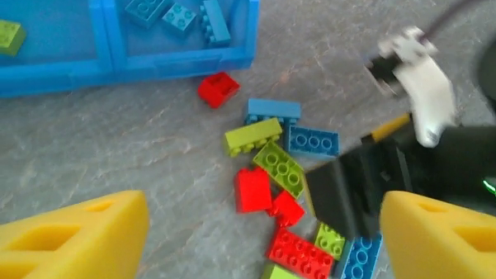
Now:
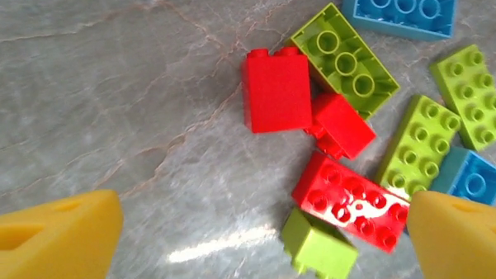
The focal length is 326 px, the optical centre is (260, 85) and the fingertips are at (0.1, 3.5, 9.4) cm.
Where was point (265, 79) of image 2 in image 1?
[247, 183]
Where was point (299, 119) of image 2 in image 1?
[265, 203]
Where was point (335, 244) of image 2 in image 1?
[290, 275]
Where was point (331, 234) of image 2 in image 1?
[287, 270]
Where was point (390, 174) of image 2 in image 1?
[319, 239]
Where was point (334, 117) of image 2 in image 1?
[282, 201]
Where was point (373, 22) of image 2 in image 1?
[299, 152]
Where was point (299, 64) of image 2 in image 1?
[263, 174]
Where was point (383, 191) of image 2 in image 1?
[315, 248]
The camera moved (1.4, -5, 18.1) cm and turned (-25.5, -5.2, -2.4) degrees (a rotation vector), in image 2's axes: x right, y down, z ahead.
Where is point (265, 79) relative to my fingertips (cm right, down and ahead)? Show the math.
Same point in image 1: (247, 183)
Lens distortion: small
Without the rotation = (247, 183) rotated by (25.5, 5.2, 2.4) degrees = (276, 35)
Disparity in y = 35 - 79 = -44 px
Pixels from centre = 35 - 85 = -50 px
Depth = (focal length * move down - pixels from centre * move ahead) / disparity = (326 * (-5) - (-50) * 18.1) / (-44) = (-1630 - (-905)) / (-44) = -725 / (-44) = 16.5 cm
Right of the camera = (x - centre x) * depth / focal length = (265 - 260) * 16.5 / 326 = 0.3 cm
Down from the camera = (y - centre y) * depth / focal length = (79 - 85) * 16.5 / 326 = -0.3 cm
Offset = (right, down, depth) - fingertips = (0.3, -0.3, 16.5) - (0.1, 3.5, 9.4) = (0.2, -3.8, 7.1) cm
Between the fingers? no
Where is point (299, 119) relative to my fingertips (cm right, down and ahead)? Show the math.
Same point in image 1: (265, 203)
Lens distortion: small
Without the rotation = (265, 203) rotated by (25.5, 5.2, 2.4) degrees = (292, 54)
Disparity in y = 54 - 119 = -65 px
Pixels from centre = 54 - 85 = -31 px
Depth = (focal length * move down - pixels from centre * move ahead) / disparity = (326 * (-5) - (-31) * 18.1) / (-65) = (-1630 - (-561.1)) / (-65) = -1068.9 / (-65) = 16.4 cm
Right of the camera = (x - centre x) * depth / focal length = (299 - 260) * 16.4 / 326 = 2.0 cm
Down from the camera = (y - centre y) * depth / focal length = (119 - 85) * 16.4 / 326 = 1.7 cm
Offset = (right, down, depth) - fingertips = (2.0, 1.7, 16.4) - (0.1, 3.5, 9.4) = (1.9, -1.8, 7.0) cm
Between the fingers? no
